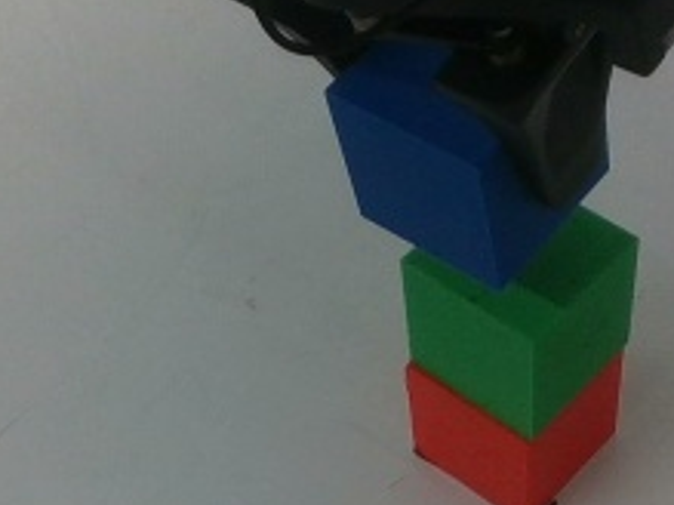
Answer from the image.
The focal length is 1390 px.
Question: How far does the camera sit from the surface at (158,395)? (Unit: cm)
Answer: 51.1 cm

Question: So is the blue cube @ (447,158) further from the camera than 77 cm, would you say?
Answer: No

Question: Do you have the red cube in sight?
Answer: Yes

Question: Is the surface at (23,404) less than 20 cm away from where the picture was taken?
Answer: No

